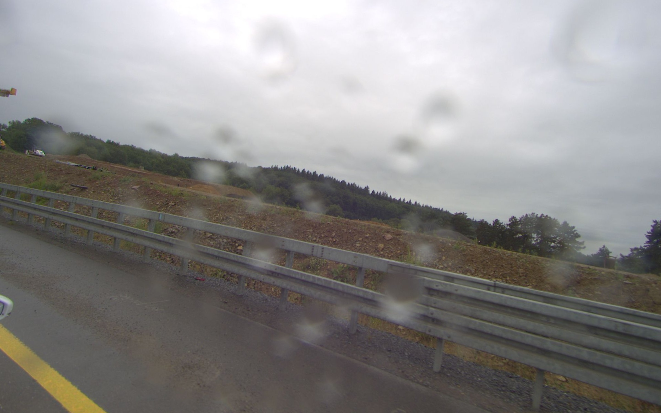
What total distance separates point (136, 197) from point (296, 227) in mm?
12098

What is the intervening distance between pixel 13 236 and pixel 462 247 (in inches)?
510

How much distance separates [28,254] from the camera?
266 inches

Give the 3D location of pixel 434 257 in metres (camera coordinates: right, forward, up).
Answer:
(3.52, 11.62, -1.37)

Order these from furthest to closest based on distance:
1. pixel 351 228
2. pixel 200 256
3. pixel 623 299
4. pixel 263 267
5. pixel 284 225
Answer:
pixel 284 225 > pixel 351 228 > pixel 263 267 > pixel 623 299 > pixel 200 256

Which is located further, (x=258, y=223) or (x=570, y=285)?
(x=258, y=223)

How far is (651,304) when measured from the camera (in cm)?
863

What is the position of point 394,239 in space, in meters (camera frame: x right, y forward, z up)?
(2.37, 12.79, -0.85)

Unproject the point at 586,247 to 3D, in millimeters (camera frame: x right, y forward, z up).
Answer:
(58379, 77960, -7037)

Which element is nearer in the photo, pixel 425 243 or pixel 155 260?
pixel 155 260

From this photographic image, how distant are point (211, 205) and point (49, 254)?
1084 cm

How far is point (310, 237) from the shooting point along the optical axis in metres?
13.4

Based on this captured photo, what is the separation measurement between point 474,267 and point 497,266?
2.36 feet

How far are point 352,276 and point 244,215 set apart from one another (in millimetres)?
8065

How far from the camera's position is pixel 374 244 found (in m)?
12.6

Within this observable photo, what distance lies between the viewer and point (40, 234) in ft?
31.3

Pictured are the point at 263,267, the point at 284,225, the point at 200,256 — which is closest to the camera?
the point at 200,256

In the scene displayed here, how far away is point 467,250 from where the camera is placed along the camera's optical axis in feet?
38.4

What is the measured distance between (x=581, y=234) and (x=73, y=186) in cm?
9356

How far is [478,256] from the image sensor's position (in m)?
11.3

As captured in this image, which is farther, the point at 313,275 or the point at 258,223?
the point at 258,223

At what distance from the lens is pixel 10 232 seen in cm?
902

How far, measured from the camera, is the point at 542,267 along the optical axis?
412 inches
